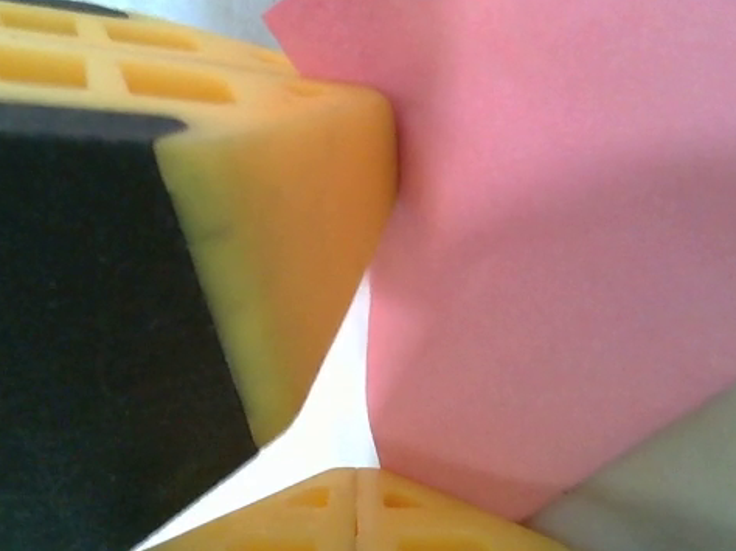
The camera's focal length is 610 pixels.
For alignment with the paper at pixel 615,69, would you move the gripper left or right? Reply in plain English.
To reach the paper at pixel 615,69, the hand has to go right.

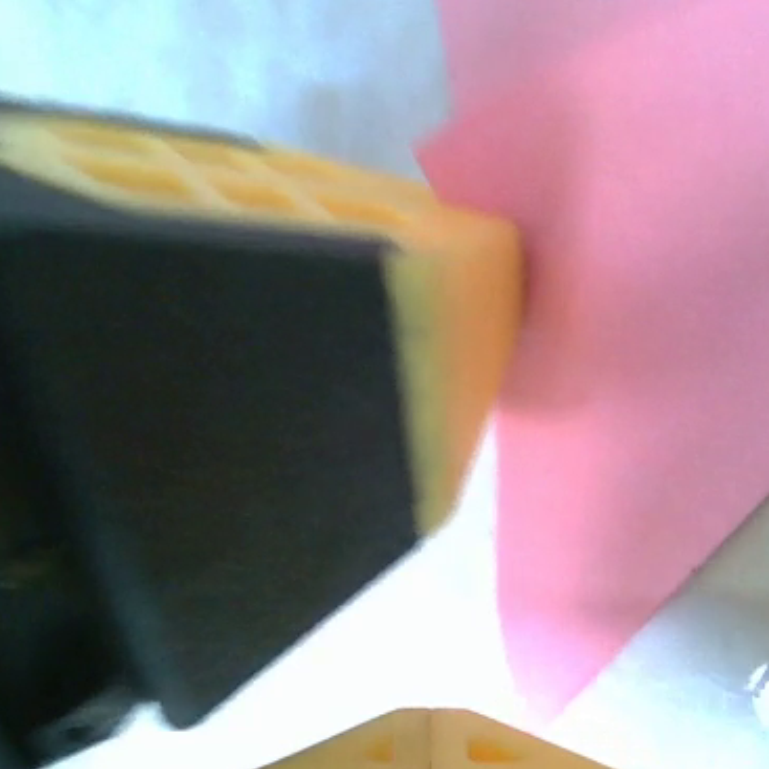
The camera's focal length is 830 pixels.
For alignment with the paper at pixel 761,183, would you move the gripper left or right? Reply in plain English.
To reach the paper at pixel 761,183, the hand has to go right.

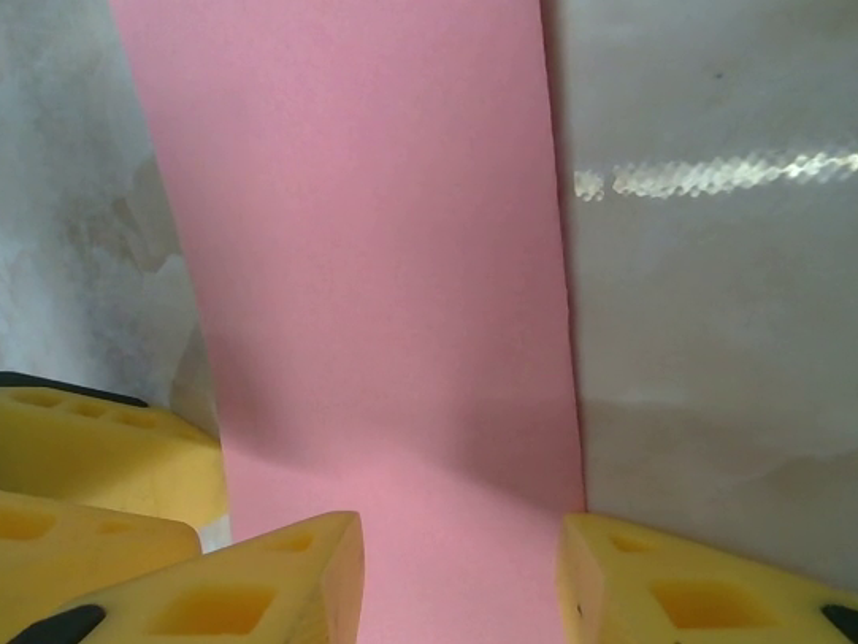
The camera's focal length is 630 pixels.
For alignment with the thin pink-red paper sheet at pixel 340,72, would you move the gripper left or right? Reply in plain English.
To reach the thin pink-red paper sheet at pixel 340,72, the hand has to go left.

